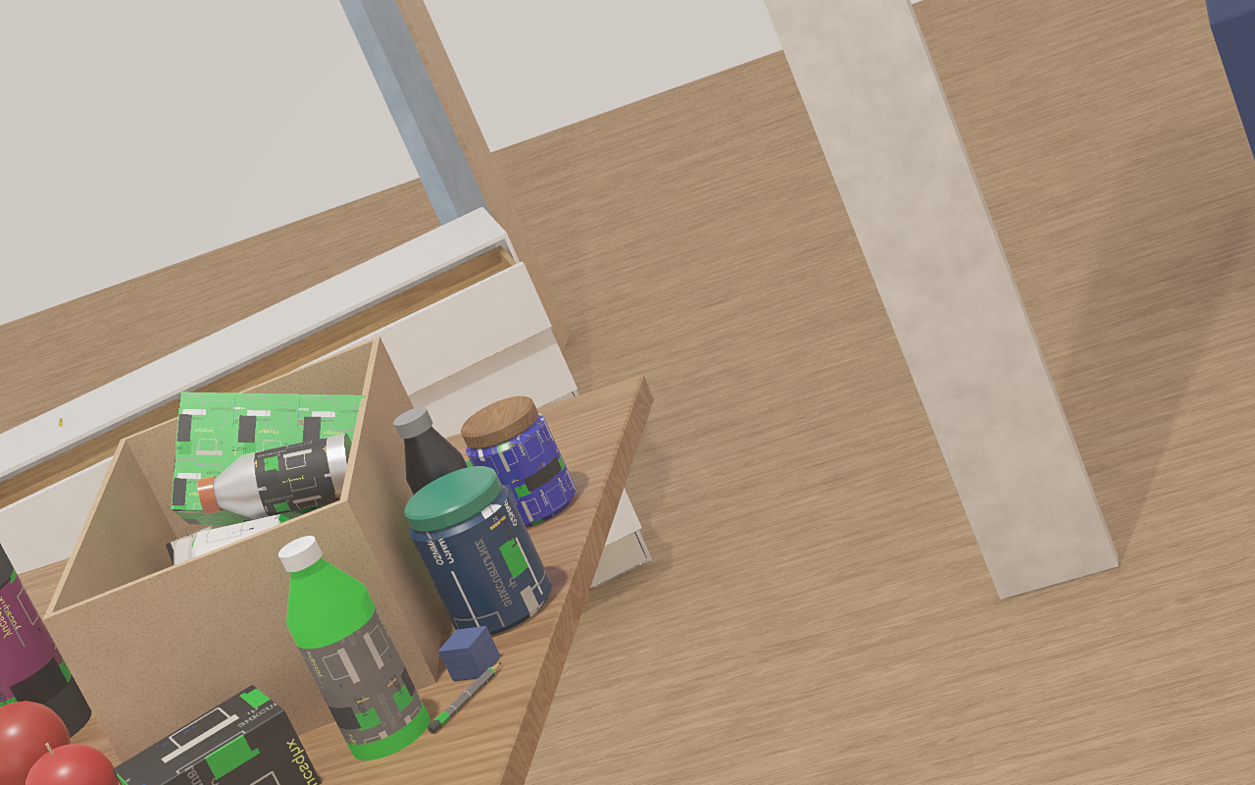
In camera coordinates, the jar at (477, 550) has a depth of 2.06 m.
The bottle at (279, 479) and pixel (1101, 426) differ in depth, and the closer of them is the bottle at (279, 479).
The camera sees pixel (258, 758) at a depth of 1.94 m.
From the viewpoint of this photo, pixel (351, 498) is 2.01 m away.
